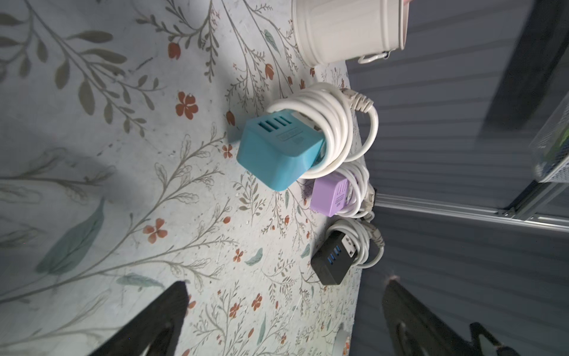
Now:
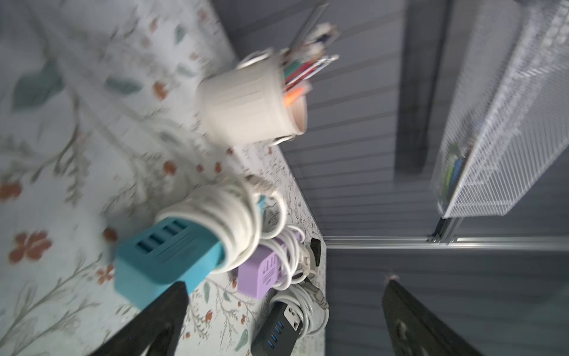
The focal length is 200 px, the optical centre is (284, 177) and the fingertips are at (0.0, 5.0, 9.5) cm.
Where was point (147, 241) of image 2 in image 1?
[265, 124]
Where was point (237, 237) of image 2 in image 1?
[337, 140]
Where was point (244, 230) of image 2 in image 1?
[341, 137]
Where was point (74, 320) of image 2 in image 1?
[210, 179]
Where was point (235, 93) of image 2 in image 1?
out of view
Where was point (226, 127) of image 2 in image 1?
[319, 37]
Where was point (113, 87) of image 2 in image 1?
out of view
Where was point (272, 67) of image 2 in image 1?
out of view
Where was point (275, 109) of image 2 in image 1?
[384, 9]
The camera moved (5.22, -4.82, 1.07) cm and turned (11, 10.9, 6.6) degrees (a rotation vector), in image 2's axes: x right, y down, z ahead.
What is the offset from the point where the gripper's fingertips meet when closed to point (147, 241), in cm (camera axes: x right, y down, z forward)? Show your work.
Match in image 1: (265, 124)
Lens distortion: small
Without the rotation = (265, 124) rotated by (-11, -10.9, -6.6) degrees = (223, 167)
Disparity in x = 223 - 147 = 76 px
Pixels from centre = 223 - 284 = -61 px
Depth = (focal length * move right - pixels from centre * move ahead) / disparity = (200 * 5.22 - (-61) * 1.07) / 76 = (1044 - (-65.27)) / 76 = 1109.27 / 76 = 14.6 cm
Right of the camera ≈ -10.1 cm
Down from the camera ≈ 4.4 cm
Offset = (right, down, depth) - fingertips = (-10.1, 4.4, 14.6) - (0.0, 5.0, 9.5) = (-10.1, -0.6, 5.1) cm
Is that point where the fingertips would close? no
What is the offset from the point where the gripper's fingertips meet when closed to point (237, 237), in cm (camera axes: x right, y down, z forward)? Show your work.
Match in image 1: (337, 140)
Lens distortion: small, but non-square pixels can throw off triangulation
Depth ≈ 17.6 cm
Right of the camera ≈ -4.1 cm
Down from the camera ≈ 4.9 cm
Offset = (right, down, depth) - fingertips = (-4.1, 4.9, 17.6) - (0.0, 5.0, 9.5) = (-4.1, -0.1, 8.1) cm
Is that point where the fingertips would close? no
